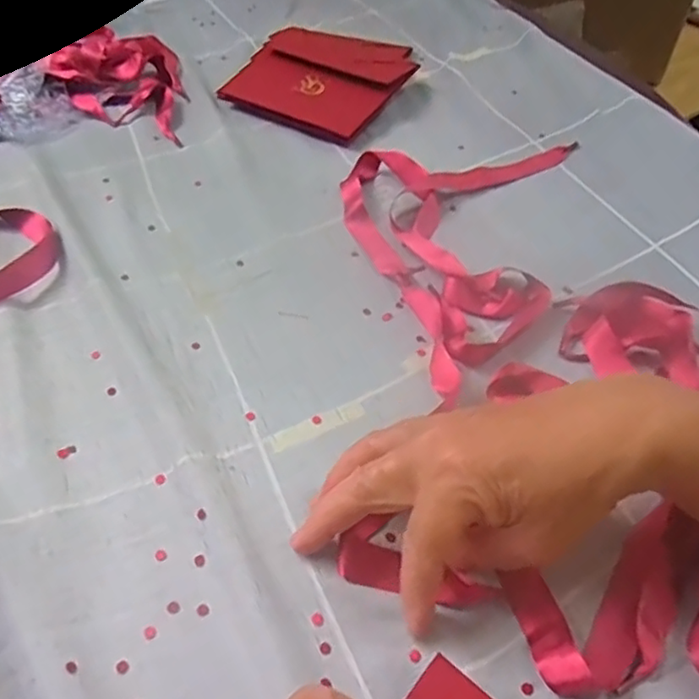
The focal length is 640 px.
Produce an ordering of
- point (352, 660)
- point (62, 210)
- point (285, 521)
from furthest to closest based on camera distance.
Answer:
point (62, 210) → point (285, 521) → point (352, 660)

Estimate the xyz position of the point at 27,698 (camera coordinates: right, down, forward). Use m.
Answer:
(-0.134, 0.145, 0.266)

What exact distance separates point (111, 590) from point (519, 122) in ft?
1.74

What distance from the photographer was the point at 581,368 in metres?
0.40

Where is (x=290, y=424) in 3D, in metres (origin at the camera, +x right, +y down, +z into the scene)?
(-0.034, 0.044, 0.369)

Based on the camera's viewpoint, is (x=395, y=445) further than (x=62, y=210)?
No

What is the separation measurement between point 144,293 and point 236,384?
10.4cm

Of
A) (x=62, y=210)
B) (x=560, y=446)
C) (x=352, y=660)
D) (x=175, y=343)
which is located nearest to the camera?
(x=560, y=446)

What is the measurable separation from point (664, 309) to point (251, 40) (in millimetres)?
538

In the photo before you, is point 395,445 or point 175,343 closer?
point 395,445

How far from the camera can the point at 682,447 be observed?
252 mm

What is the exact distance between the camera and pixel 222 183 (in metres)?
0.53

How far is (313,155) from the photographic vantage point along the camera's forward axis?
0.55 meters

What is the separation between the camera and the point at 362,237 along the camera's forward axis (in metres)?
0.48

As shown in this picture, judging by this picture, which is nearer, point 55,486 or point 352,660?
point 352,660

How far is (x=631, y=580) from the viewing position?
30.4 centimetres

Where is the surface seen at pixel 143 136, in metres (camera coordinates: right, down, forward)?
(-0.187, -0.193, 0.577)

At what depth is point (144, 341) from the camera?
39.6 cm

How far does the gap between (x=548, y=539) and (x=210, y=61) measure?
615 mm

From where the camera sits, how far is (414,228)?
489 millimetres

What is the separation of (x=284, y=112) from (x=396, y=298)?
25.6 centimetres

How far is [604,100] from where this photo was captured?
0.63 metres

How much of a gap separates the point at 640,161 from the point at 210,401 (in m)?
0.45
